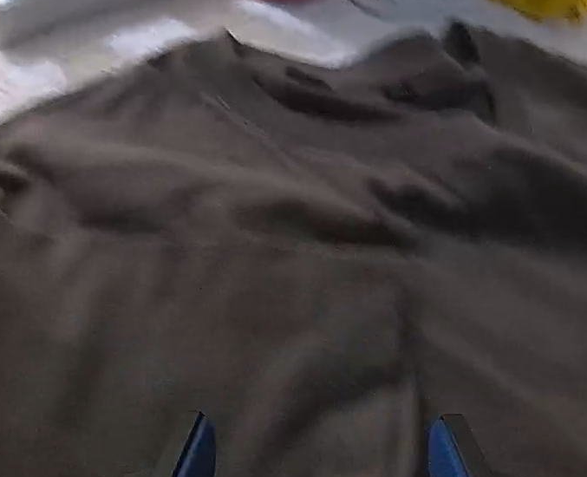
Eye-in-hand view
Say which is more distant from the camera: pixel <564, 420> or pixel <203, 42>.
pixel <203, 42>
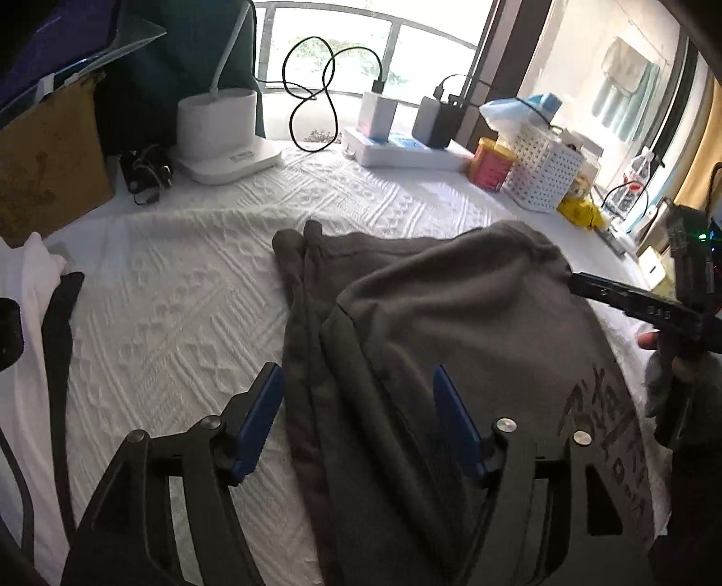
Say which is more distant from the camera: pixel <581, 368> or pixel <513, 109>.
pixel <513, 109>
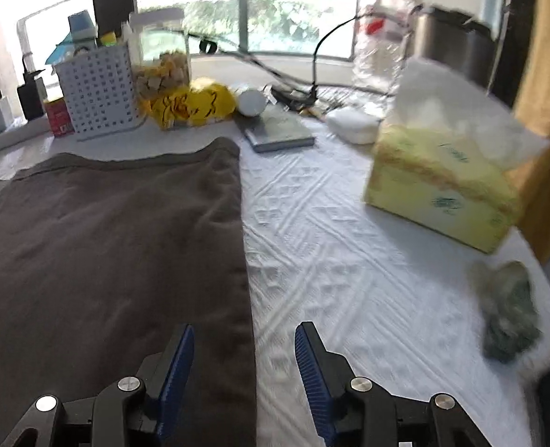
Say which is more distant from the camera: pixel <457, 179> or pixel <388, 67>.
pixel <388, 67>
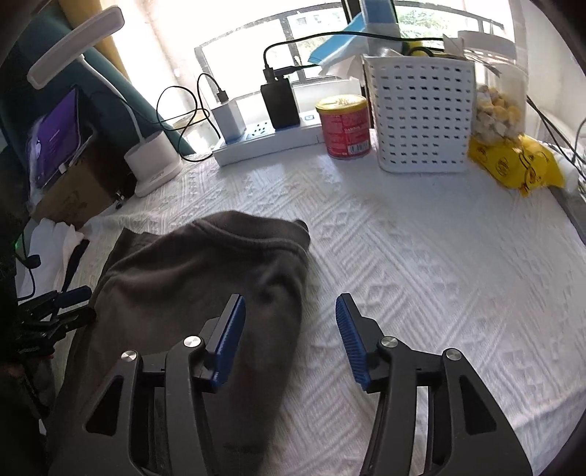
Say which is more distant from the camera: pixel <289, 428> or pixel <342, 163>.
pixel <342, 163>
